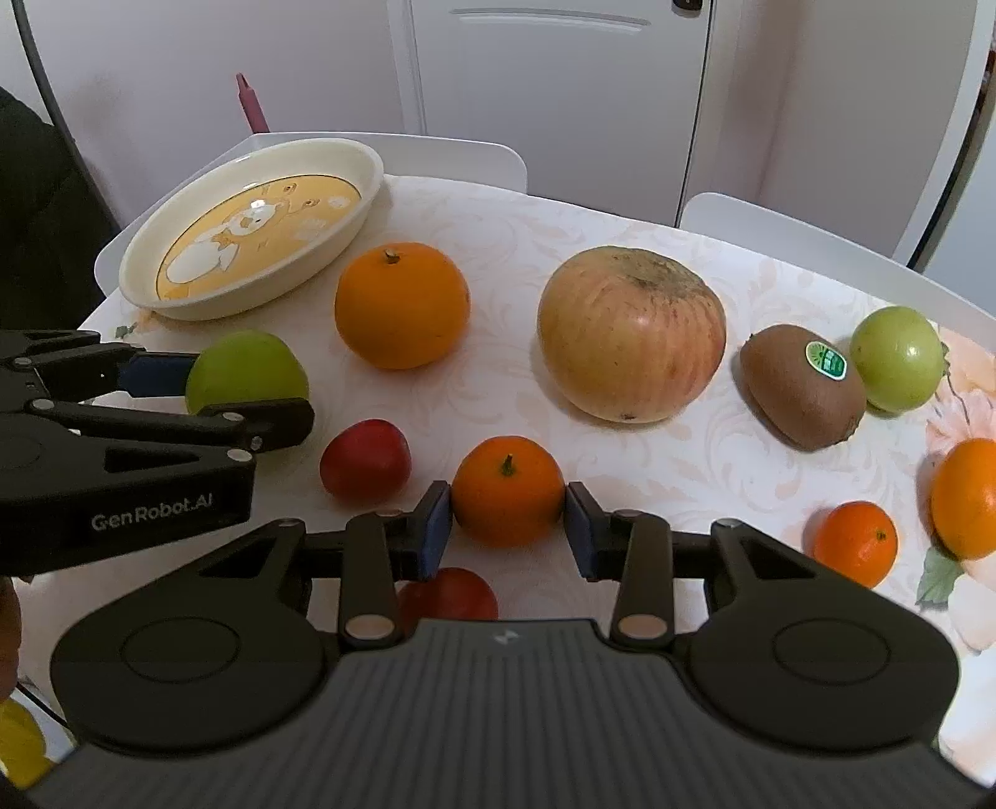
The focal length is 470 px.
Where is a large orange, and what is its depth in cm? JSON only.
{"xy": [403, 299], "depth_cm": 18.2}
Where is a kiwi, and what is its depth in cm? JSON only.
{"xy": [793, 372], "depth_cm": 16.7}
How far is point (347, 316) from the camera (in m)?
0.19
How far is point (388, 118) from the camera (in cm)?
115.6
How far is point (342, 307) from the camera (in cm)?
19.2
